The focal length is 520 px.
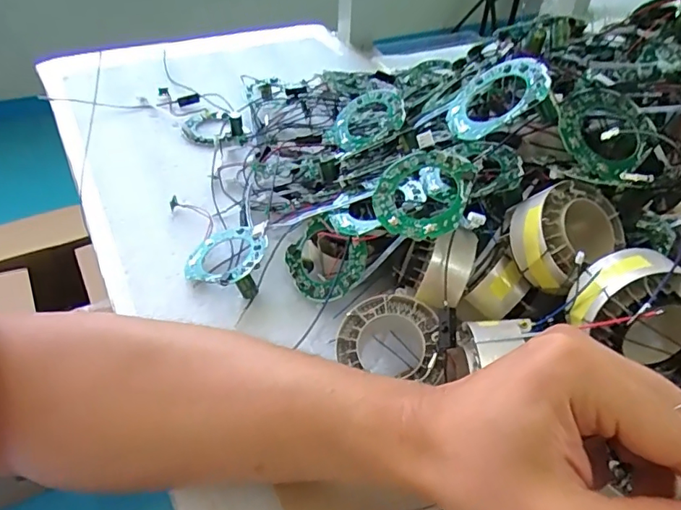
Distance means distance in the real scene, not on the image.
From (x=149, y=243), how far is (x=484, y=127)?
279 mm

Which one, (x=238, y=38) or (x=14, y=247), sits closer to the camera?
(x=238, y=38)

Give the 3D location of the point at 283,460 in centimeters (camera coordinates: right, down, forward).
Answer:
(-2.6, 9.5, 24.1)

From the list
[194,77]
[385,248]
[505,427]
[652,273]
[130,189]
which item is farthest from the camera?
[194,77]

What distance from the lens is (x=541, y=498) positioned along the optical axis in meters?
0.173

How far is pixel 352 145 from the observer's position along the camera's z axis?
45.8 centimetres

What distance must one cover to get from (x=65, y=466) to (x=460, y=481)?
0.210 m

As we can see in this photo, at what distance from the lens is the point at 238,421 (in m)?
0.244

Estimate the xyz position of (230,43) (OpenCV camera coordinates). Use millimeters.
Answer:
(-158, -306, 767)

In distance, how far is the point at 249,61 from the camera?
673 mm

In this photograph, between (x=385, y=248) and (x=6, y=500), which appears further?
(x=6, y=500)

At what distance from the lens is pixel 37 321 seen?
30.2 cm

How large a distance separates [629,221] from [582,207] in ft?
0.168

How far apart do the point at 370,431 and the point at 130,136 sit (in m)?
0.460

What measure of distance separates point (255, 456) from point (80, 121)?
49.2 cm

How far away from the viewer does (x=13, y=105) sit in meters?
1.651

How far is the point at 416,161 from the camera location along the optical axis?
343mm

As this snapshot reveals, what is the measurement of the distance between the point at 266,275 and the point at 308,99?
10.34 inches

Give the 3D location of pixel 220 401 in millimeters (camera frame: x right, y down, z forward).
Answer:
(-57, 69, 249)

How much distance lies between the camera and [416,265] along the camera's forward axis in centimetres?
33.8

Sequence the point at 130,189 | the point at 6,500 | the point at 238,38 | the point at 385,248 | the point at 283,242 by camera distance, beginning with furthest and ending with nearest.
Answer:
1. the point at 6,500
2. the point at 238,38
3. the point at 130,189
4. the point at 283,242
5. the point at 385,248

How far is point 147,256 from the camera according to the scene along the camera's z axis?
0.422 meters
